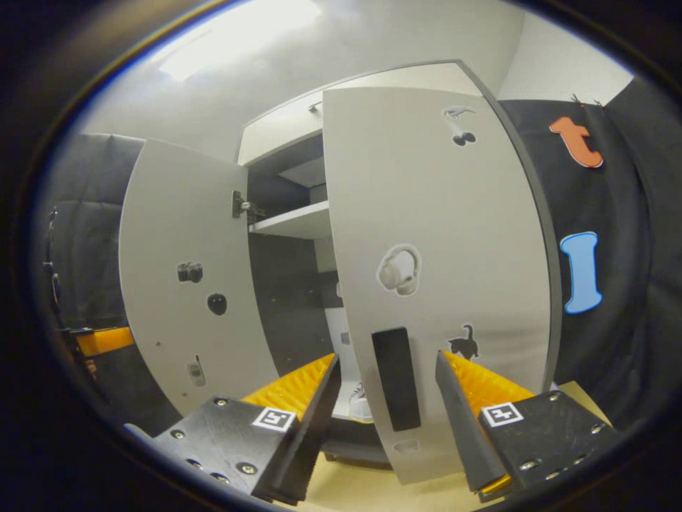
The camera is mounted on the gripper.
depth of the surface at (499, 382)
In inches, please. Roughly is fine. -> 3 inches
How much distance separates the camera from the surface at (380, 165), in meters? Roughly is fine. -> 0.21 meters
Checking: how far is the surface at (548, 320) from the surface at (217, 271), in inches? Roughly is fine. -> 20 inches
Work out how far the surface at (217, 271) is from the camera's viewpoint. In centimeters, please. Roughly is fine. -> 36 centimeters
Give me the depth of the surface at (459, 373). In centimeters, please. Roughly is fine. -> 10 centimeters
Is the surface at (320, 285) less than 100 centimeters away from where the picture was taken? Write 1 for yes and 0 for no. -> 1
